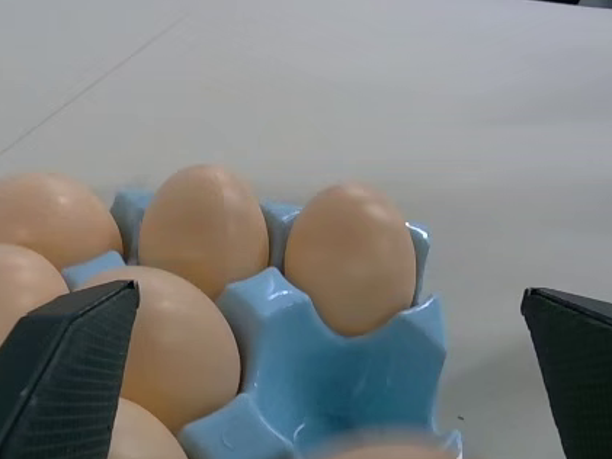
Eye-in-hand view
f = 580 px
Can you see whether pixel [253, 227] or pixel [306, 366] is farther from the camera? Pixel [253, 227]
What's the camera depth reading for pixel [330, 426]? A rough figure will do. ~15 centimeters
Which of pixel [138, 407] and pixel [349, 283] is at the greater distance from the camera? Pixel [349, 283]
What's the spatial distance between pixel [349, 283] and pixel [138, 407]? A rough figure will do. ~7 centimeters
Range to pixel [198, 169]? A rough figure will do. ~18 centimeters
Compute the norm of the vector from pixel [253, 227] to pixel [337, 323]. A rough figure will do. ~4 centimeters
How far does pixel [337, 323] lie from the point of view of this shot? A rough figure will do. ~16 centimeters
